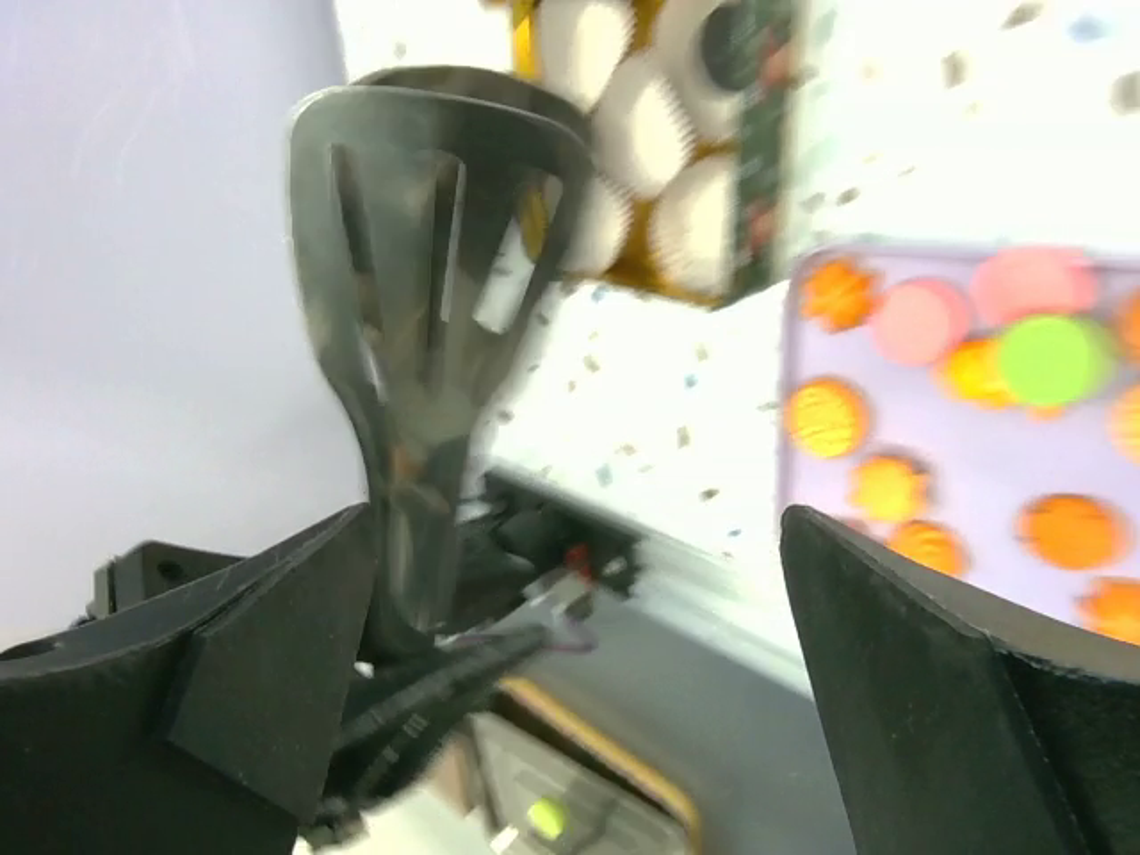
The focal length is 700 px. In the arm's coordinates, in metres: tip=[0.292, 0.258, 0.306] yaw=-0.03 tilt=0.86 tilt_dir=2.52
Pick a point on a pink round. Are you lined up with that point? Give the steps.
Pink round: at (920, 321)
Where the gripper would land if lowered vertically: (990, 298)
Gap right in the image ≈ -0.031 m
Gap up in the image ≈ -0.019 m
Image right, in the arm's axes = (cos(yaw), sin(yaw)) = (cos(-0.03), sin(-0.03)) = (1.000, -0.030)
Image up, in the arm's axes = (-sin(yaw), cos(yaw)) = (0.030, 1.000)
Move = gap right × image right + gap up × image up = -0.031 × (1.000, -0.030) + (-0.019) × (0.030, 1.000) = (-0.032, -0.018) m
New position = tip + move = (0.292, 0.258) + (-0.032, -0.018) = (0.260, 0.240) m
Distance to move = √((-0.032)² + (-0.018)²) = 0.037 m
Lined up (within 0.02 m)? 0.037 ≥ 0.02, so no
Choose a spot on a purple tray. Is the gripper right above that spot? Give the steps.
Purple tray: at (991, 462)
Where the gripper would land if lowered vertically: (990, 298)
Gap right in the image ≈ 0.016 m
Gap up in the image ≈ -0.088 m
Image right, in the arm's axes = (cos(yaw), sin(yaw)) = (cos(-0.03), sin(-0.03)) = (1.000, -0.030)
Image up, in the arm's axes = (-sin(yaw), cos(yaw)) = (0.030, 1.000)
Move = gap right × image right + gap up × image up = 0.016 × (1.000, -0.030) + (-0.088) × (0.030, 1.000) = (0.013, -0.088) m
New position = tip + move = (0.292, 0.258) + (0.013, -0.088) = (0.305, 0.170) m
Distance to move = √(0.013² + (-0.088)²) = 0.089 m
Lined up (within 0.02 m)? 0.089 ≥ 0.02, so no
